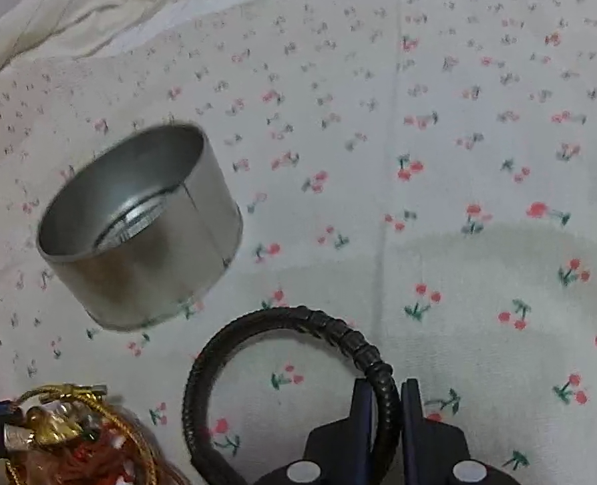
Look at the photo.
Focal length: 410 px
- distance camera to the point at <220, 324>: 16.9 cm
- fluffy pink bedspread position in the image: not in frame
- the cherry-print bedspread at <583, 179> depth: 14.8 cm
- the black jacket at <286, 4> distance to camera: not in this picture
